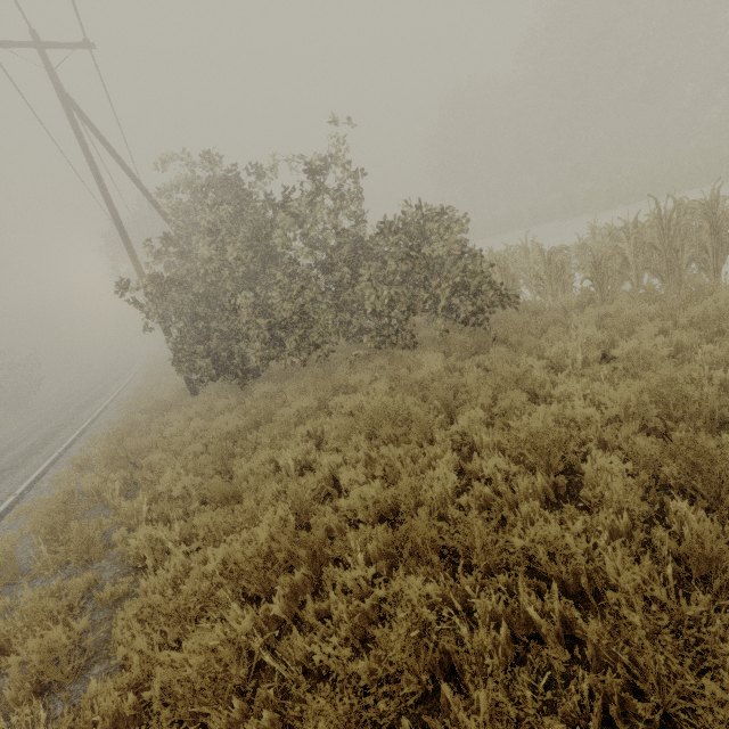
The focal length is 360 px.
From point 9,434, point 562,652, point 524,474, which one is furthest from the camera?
point 9,434

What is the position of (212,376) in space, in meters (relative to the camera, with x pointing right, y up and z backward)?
(-4.45, -0.35, -10.66)

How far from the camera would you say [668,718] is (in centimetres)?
207

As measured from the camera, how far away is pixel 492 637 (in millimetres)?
2428

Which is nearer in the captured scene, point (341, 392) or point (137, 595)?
point (137, 595)

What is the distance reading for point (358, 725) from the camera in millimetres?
2564

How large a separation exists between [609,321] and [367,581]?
5.97 metres

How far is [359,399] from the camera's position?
6996mm

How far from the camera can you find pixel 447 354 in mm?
8359

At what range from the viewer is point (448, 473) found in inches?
158

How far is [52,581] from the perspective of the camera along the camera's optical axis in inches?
192

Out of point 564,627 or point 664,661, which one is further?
point 564,627

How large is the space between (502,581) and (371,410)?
11.9ft

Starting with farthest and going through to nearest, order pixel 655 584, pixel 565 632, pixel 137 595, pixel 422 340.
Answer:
pixel 422 340, pixel 137 595, pixel 565 632, pixel 655 584

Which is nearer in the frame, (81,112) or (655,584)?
(655,584)

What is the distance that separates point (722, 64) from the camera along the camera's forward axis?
894 inches

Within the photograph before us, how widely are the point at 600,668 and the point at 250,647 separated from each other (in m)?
2.73

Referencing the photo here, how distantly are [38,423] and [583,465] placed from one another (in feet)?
94.2

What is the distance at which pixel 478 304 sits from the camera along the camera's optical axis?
827 cm
